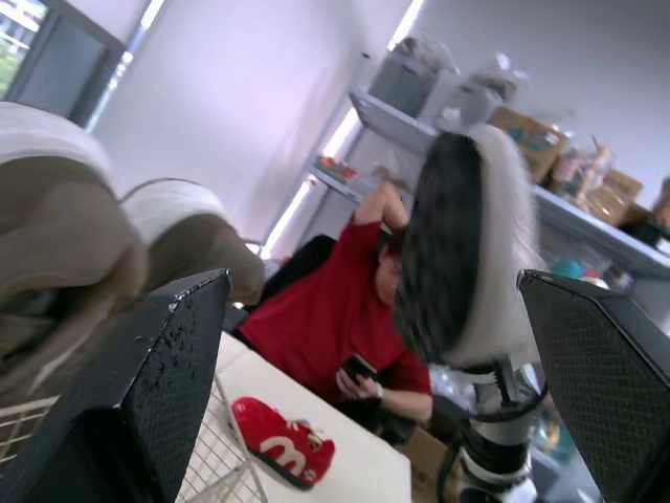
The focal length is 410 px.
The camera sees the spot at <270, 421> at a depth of fifty-three centimetres.
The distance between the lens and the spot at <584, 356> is eight centimetres.
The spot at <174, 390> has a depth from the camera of seven centimetres.
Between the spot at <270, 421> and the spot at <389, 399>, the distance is seventy centimetres.
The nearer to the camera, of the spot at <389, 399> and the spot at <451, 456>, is the spot at <451, 456>.
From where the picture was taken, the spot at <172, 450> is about seven centimetres away.
